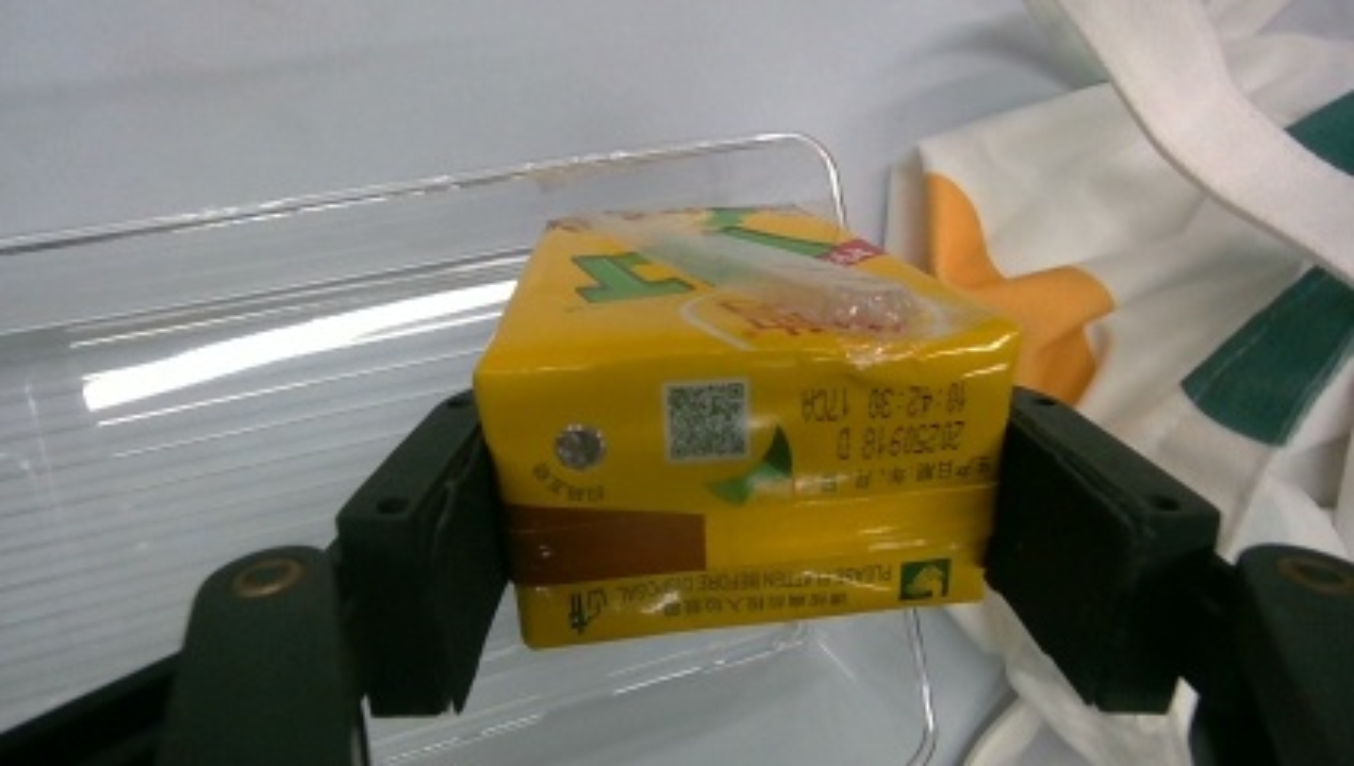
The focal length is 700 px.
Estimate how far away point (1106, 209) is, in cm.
24.5
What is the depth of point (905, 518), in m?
0.086
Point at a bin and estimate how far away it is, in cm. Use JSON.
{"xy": [241, 397], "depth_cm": 20.5}
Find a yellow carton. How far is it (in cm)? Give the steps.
Position in the image: (752, 448)
Endpoints: (486, 441), (1013, 383)
Apparent size = √((1013 − 486)² + (441 − 383)²) = 530 px
Physical size ≈ 6.2 cm
Distance = focal length × physical size ÷ apparent size = 700 × 6.2 ÷ 530 = 8.2 cm
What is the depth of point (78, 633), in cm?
19.9
